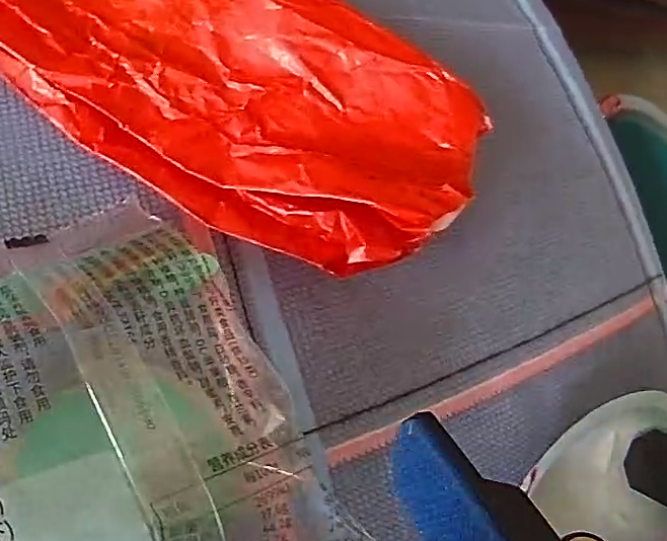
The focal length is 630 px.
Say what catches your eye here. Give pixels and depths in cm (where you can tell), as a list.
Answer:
- clear wrapper (115, 450)
- red bag (184, 46): 15.2 cm

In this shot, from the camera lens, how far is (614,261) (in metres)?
0.22

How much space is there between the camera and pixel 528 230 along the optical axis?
0.658 ft

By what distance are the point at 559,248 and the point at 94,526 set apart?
0.17 m

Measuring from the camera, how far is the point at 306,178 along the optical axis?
0.14 meters

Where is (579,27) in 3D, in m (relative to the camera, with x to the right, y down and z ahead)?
(0.396, -0.346, 0.846)

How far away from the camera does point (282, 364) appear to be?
147mm

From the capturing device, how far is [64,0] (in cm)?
14.4

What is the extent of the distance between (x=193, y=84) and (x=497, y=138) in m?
0.11

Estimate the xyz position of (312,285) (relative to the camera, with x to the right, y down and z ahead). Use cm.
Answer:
(-0.5, 0.4, 15.7)

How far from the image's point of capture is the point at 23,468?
84 mm

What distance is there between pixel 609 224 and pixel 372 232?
0.423ft

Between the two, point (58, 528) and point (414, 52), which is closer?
point (58, 528)

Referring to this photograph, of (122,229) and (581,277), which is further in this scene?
(581,277)

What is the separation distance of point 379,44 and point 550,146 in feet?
0.30

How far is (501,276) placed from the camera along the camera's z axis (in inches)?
7.41

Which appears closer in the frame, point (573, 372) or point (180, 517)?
point (180, 517)

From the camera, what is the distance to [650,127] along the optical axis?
38.9 cm
